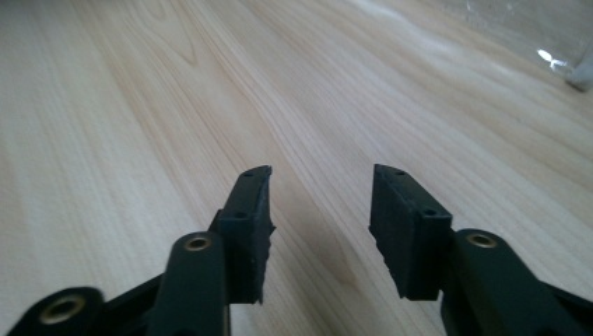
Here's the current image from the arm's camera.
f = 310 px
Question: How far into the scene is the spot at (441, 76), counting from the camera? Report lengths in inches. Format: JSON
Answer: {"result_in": 6.5}

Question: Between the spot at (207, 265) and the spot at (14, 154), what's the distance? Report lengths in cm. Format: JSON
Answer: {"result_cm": 16.1}

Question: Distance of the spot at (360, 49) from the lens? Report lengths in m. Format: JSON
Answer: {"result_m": 0.177}

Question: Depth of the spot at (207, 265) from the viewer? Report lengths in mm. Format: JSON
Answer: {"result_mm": 60}

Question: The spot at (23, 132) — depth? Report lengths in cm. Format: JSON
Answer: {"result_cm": 16.2}

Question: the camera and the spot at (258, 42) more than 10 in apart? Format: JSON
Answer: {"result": false}

